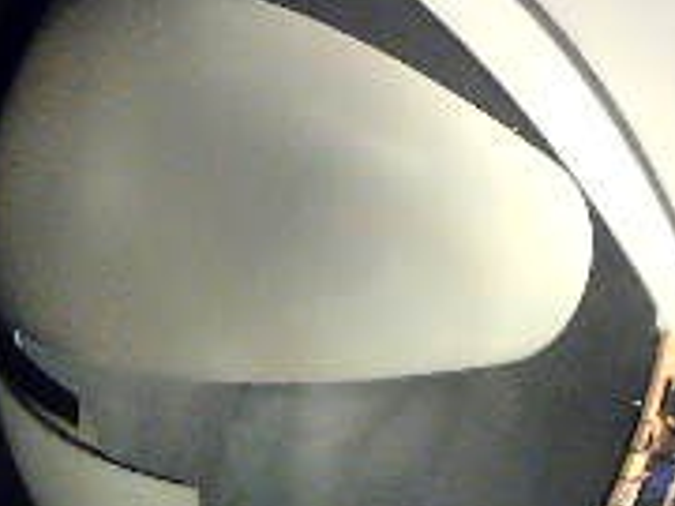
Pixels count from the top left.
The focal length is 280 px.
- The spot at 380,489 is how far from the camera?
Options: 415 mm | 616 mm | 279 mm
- 279 mm
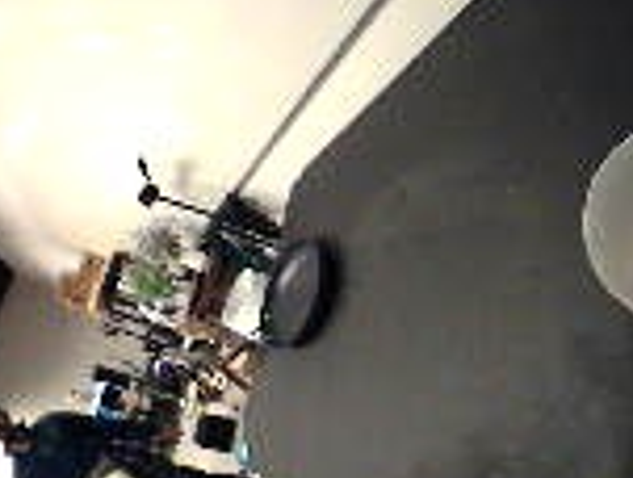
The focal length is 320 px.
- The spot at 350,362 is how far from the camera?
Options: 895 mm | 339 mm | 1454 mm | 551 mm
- 551 mm
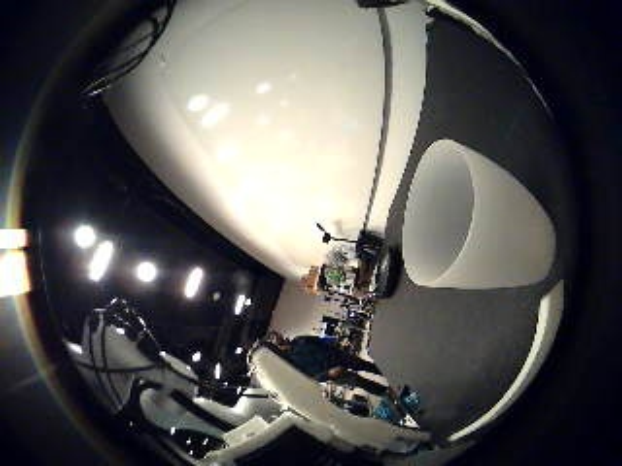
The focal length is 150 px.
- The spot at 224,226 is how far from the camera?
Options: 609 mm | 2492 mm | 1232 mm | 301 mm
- 2492 mm
